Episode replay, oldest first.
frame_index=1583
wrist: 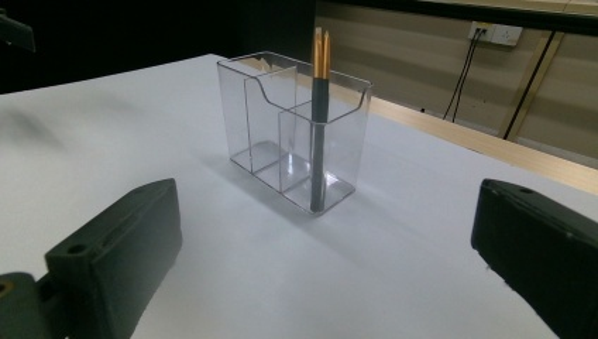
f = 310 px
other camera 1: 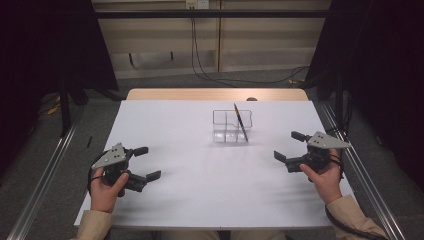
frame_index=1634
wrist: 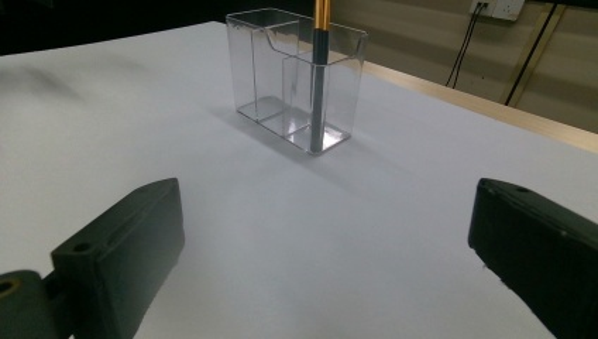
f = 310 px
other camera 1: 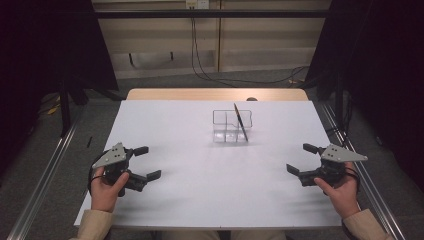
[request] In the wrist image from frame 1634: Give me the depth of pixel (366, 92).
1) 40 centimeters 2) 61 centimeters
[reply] 1
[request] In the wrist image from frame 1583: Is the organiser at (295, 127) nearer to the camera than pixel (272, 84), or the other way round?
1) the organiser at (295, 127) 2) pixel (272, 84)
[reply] 1
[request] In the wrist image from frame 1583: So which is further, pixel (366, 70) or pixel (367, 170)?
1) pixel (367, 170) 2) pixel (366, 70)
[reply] 2
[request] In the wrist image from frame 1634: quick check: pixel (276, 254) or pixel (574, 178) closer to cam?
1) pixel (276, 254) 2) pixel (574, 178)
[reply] 1
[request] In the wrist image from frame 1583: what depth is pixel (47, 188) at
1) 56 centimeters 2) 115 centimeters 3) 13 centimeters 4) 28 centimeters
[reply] 4
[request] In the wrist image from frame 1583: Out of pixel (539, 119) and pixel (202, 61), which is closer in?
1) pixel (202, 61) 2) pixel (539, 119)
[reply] 1
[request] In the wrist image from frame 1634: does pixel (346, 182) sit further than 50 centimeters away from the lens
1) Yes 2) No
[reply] 2
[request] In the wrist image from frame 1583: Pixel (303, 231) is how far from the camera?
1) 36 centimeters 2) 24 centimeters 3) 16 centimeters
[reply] 2
